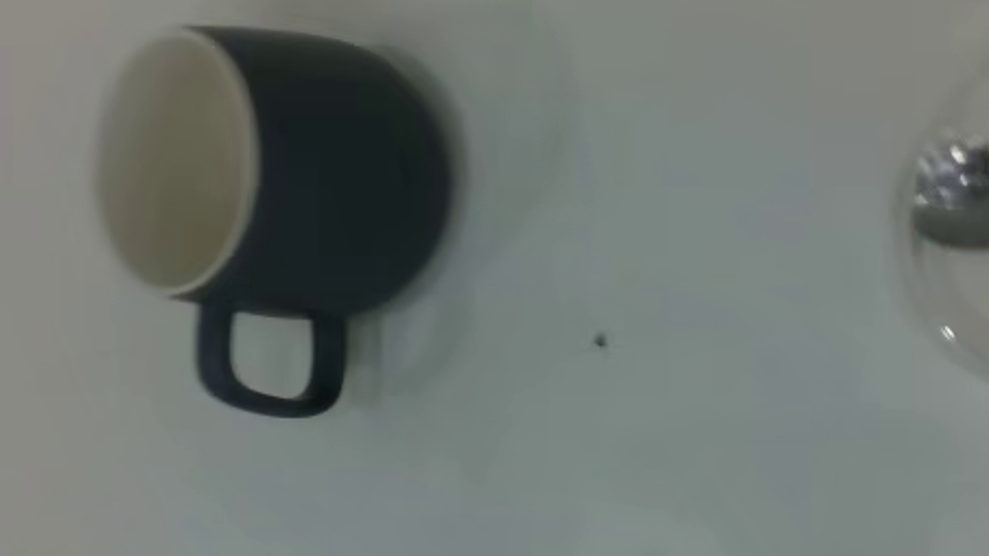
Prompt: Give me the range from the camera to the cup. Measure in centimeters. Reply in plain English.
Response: Depth: 38.6 cm.

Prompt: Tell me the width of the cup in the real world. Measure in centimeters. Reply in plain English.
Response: Something like 10.8 cm.

